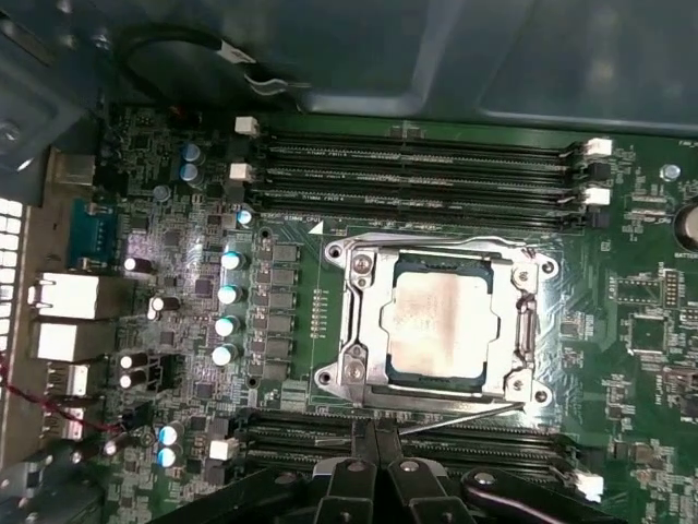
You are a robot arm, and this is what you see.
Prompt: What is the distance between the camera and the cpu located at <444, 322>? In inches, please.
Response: 7.2

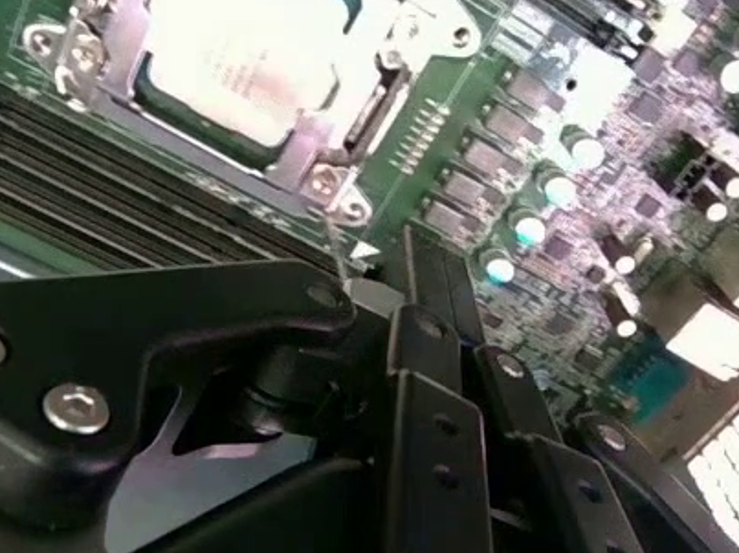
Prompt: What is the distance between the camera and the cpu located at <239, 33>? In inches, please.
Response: 7.3

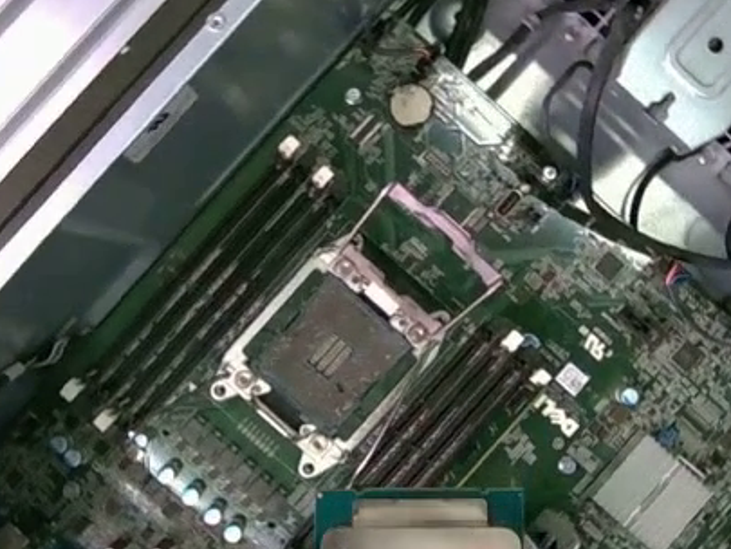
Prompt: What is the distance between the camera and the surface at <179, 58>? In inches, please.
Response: 7.6

